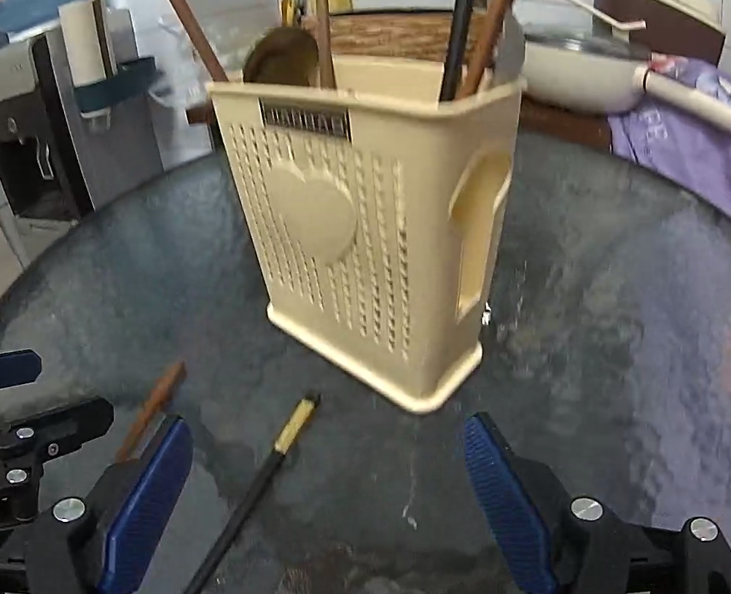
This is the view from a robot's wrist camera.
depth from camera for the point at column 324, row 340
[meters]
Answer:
0.263 meters.
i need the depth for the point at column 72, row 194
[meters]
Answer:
0.764 meters.
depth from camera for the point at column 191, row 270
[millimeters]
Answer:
349 millimeters.
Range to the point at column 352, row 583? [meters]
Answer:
0.162 meters.
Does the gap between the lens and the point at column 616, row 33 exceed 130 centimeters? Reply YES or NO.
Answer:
NO.
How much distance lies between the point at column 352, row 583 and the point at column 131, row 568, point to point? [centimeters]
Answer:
12.8 centimeters.
